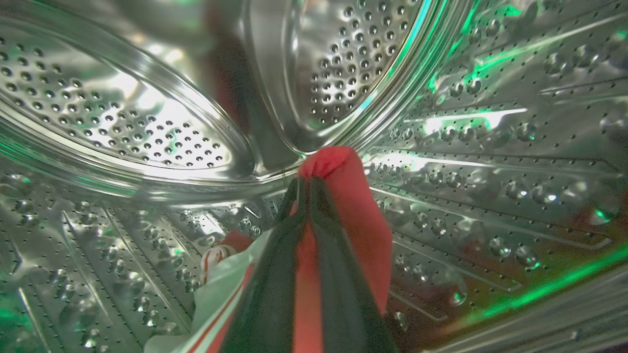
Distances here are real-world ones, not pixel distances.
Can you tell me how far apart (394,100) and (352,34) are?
10.1 centimetres

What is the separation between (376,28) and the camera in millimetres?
269

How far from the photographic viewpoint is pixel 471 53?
0.25m

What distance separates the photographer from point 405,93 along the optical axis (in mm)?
314

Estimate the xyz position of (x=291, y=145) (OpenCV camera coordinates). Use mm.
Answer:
(-29, -35, 351)

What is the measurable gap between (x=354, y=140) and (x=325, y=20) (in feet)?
0.51

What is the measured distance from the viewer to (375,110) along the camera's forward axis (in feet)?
1.09

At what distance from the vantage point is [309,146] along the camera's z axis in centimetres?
35.6

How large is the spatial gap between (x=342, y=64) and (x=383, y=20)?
63 mm

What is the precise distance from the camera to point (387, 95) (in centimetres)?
32.1

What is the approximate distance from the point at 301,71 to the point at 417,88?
14.6cm

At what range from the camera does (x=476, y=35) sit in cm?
24.7

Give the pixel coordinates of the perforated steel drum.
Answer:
[146,122]

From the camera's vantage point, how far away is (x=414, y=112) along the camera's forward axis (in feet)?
0.98

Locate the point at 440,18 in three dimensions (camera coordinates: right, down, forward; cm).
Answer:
(14.7, -17.2, 26.8)
